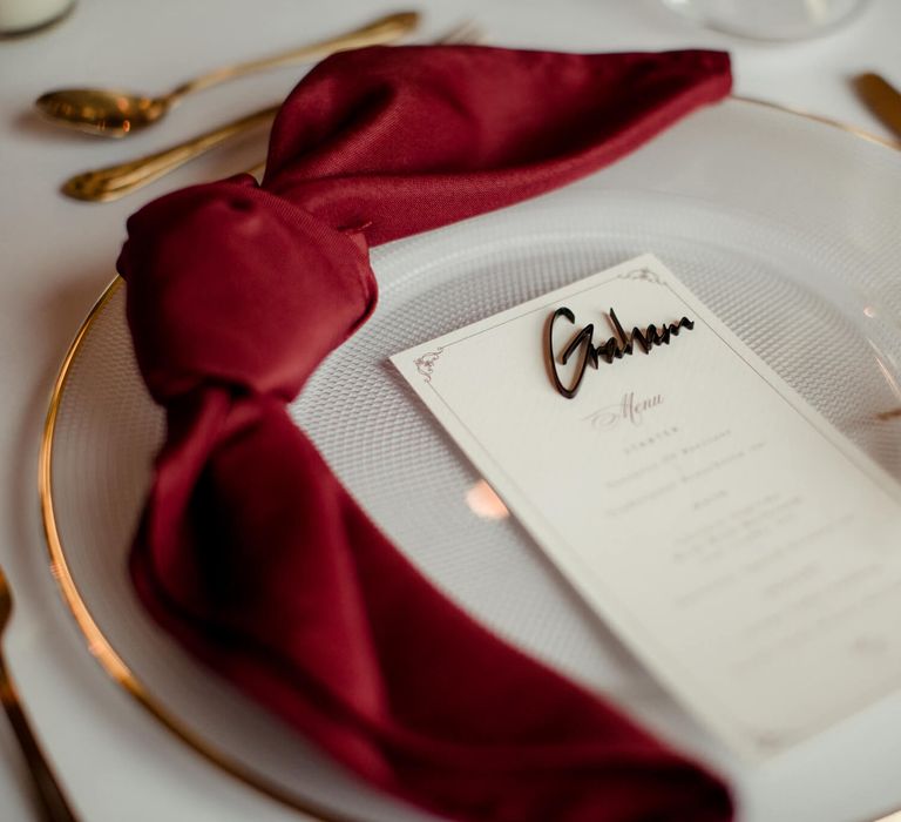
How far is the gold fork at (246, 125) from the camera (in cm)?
62.5
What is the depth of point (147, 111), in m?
0.656
